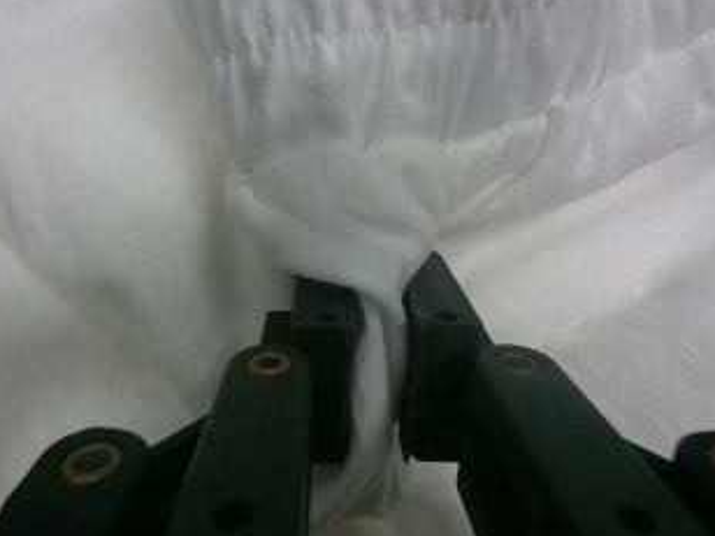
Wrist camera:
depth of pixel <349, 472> Roughly 8.5 centimetres.
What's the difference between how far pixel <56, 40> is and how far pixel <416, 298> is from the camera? by 4.6 centimetres
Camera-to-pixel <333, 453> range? Approximately 8.3 centimetres.
